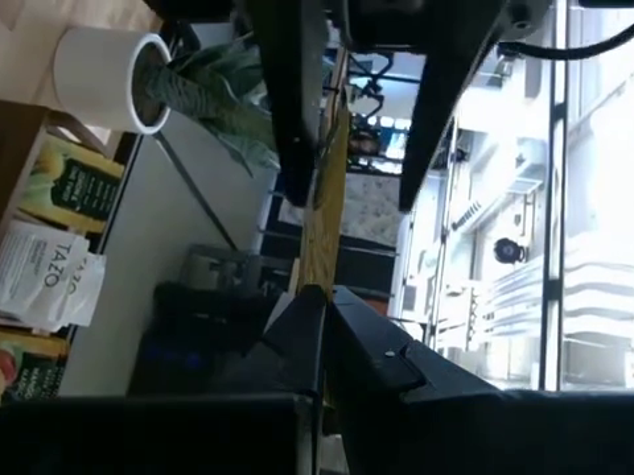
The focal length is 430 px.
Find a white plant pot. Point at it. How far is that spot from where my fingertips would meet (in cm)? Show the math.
Where the fingertips would meet: at (331, 308), depth: about 10.9 cm
White plant pot: at (98, 52), depth: about 38.2 cm
Forward = object depth - fingertip depth = 38.2 - 10.9 = 27.3 cm
Right of the fingertips: about -18.1 cm
Down from the fingertips: about -18.2 cm
Straight-line distance = sqrt(forward^2 + right^2 + down^2) = sqrt(27.3^2 + (-18.1)^2 + (-18.2)^2) = 37.5 cm
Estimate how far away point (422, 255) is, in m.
4.495
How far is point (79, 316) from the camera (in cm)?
35.9
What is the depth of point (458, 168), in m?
4.587
